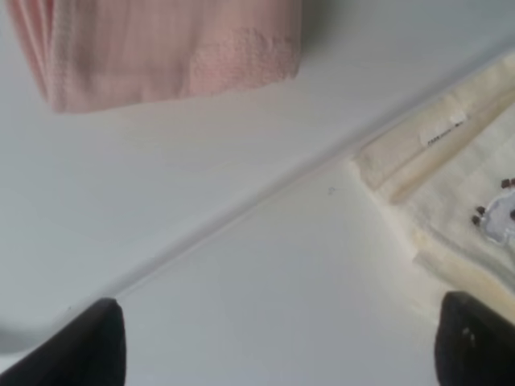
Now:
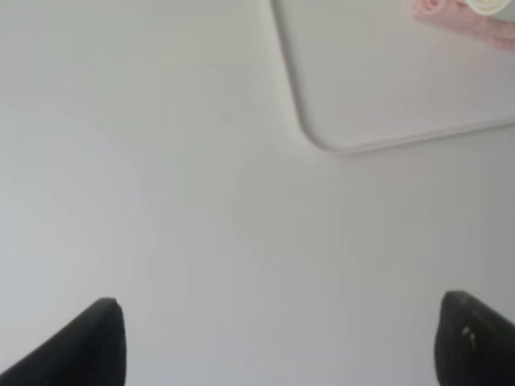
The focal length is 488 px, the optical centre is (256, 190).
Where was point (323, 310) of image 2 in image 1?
out of view
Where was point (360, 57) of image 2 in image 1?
[30, 178]
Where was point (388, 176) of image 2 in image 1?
[145, 330]
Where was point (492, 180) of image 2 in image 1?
[294, 276]
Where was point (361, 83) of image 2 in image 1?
[50, 216]
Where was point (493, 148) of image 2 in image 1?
[281, 232]
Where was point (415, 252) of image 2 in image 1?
out of view
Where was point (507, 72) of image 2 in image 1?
[266, 114]
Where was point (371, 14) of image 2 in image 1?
[17, 104]
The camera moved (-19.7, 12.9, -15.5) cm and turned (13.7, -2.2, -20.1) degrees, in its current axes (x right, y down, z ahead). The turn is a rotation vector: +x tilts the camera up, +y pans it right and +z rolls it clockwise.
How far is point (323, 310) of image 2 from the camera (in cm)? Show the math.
In image 1: out of view, so can't triangulate
Estimated depth ~ 39.9 cm
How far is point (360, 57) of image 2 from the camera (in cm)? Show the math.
In image 1: (30, 178)
Lens distortion: small
Corrected for the turn = (30, 178) rotated by (-13.7, 2.2, 20.1) degrees = (49, 219)
Parallax in x = 49 - 360 = -311 px
Pixels from centre = 49 - 256 = -207 px
Depth = (focal length * move right - pixels from centre * move ahead) / parallax = (488 * (-19.7) - (-207) * (-15.5)) / (-311) = (-9613.6 - 3208.5) / (-311) = -12822.1 / (-311) = 41.2 cm
